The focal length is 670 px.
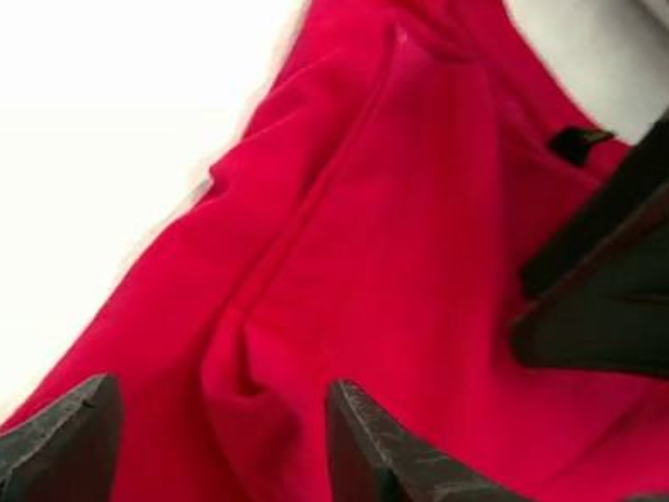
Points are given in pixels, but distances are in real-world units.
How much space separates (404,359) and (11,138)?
138 millimetres

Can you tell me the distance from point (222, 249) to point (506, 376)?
4.03 inches

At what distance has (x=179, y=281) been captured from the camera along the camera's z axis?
188mm

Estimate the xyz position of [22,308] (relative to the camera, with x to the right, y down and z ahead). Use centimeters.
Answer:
(-8.7, 1.6, 17.7)

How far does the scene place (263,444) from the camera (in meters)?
0.177

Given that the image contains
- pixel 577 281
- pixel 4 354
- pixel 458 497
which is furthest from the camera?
pixel 577 281

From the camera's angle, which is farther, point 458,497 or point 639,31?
point 639,31

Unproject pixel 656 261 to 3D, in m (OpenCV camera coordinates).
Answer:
(0.080, 0.003, 0.180)

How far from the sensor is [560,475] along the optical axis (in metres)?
0.226

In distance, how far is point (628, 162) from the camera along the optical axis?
0.727 ft

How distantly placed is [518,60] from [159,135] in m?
0.148

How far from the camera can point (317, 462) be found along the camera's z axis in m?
0.181

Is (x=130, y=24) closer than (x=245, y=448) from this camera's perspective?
No

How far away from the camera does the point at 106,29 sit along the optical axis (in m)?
0.216

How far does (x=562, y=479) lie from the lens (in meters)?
0.226

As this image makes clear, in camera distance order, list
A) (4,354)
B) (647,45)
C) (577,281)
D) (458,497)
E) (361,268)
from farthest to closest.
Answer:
1. (647,45)
2. (361,268)
3. (577,281)
4. (4,354)
5. (458,497)

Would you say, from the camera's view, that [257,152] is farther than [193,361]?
Yes

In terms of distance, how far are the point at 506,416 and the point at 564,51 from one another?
0.159m

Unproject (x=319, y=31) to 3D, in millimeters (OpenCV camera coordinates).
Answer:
(-6, -73, 232)

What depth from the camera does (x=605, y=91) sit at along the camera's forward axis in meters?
0.299

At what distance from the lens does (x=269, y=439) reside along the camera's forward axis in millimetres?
177

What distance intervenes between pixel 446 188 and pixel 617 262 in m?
0.065

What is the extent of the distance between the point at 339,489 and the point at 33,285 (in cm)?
11.0
